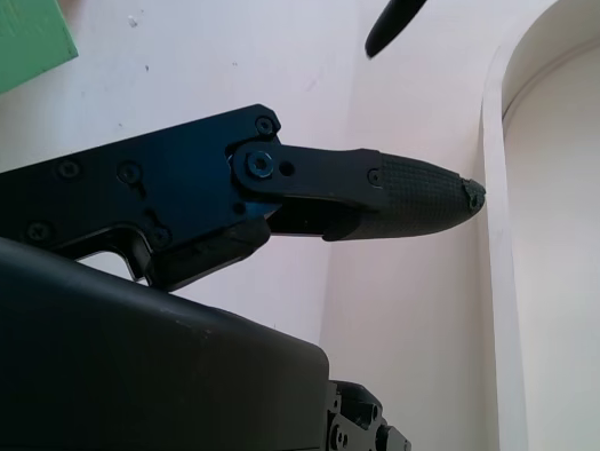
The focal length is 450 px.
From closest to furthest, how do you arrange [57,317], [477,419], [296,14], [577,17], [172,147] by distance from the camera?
1. [57,317]
2. [172,147]
3. [296,14]
4. [477,419]
5. [577,17]

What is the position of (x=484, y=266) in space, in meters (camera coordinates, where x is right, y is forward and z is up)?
(0.335, 0.821, -0.074)

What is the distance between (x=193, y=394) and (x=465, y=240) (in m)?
0.910

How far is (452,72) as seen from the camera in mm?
1152

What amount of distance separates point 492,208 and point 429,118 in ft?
1.281

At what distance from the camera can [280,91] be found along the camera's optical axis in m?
0.507

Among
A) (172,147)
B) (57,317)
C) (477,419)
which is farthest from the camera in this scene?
(477,419)

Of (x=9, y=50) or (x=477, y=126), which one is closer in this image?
(x=9, y=50)

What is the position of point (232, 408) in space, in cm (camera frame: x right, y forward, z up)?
(-1.1, 7.1, -2.9)

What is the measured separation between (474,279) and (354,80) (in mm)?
462

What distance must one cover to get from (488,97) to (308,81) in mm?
476

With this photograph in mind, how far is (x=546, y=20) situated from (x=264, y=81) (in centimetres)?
81.3

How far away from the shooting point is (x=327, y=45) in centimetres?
71.1

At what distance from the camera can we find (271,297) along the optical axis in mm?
476

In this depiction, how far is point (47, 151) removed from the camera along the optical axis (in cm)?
20.4

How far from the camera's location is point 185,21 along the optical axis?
317 mm

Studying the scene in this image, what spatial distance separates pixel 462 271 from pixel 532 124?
1.294 ft

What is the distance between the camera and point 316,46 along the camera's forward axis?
0.645m

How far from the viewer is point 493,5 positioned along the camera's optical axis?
1204mm

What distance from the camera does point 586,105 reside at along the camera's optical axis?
0.985m

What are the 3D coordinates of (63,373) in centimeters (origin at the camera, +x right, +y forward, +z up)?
(-2.9, 5.3, -1.8)

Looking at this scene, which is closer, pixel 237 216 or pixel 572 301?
pixel 237 216
